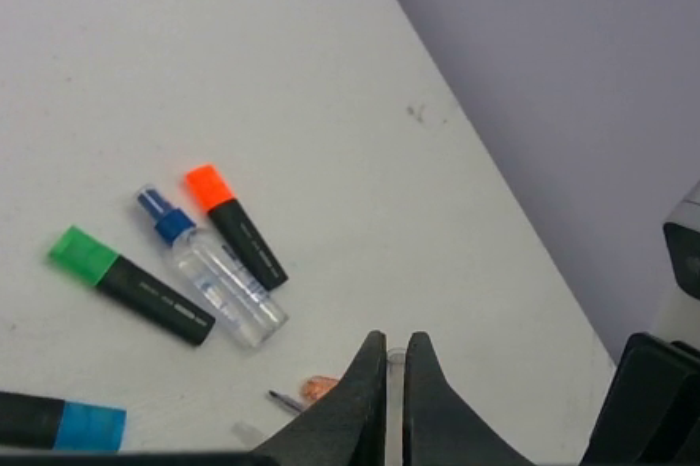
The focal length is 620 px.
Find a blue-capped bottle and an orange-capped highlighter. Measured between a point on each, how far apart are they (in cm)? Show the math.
Blue-capped bottle: at (233, 295), depth ≈ 41.3 cm
Orange-capped highlighter: at (205, 181), depth ≈ 45.4 cm
Gap across the image ≈ 9.0 cm
Depth gap = 45.4 − 41.3 = 4.1 cm
Distance = √(gap across the image² + depth gap²) = √(9.0² + 4.1²) = 9.9 cm
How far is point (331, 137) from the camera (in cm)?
59.2
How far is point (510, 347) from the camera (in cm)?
61.6
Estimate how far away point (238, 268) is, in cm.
42.0
